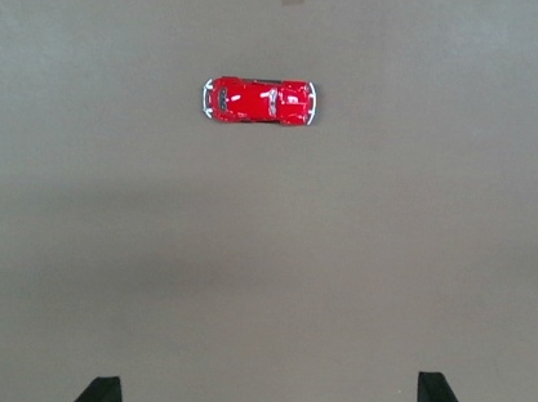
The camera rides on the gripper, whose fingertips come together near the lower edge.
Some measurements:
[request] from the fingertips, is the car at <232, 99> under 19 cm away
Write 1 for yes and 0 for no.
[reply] 0
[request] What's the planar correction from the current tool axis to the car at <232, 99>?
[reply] 6.3 cm to the left / 12.8 cm up
